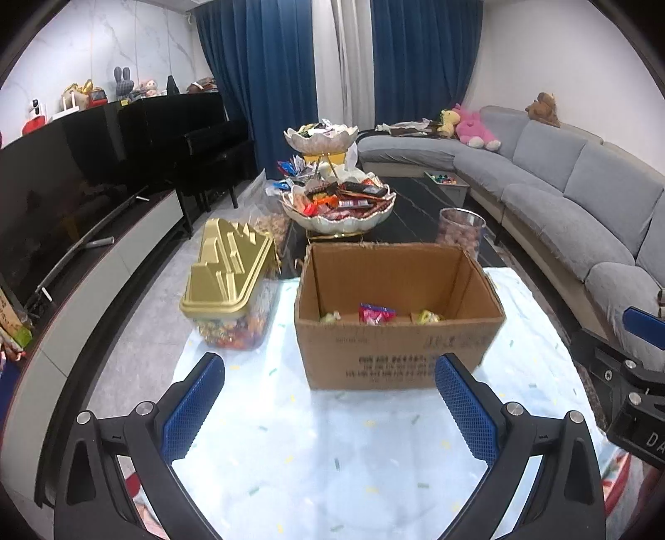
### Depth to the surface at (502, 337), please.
37.8cm

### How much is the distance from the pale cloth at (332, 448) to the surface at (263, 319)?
24.0cm

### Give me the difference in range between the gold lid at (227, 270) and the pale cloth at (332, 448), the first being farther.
9.2cm

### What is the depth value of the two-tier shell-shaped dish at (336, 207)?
56.2cm

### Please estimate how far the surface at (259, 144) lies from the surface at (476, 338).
269.7cm

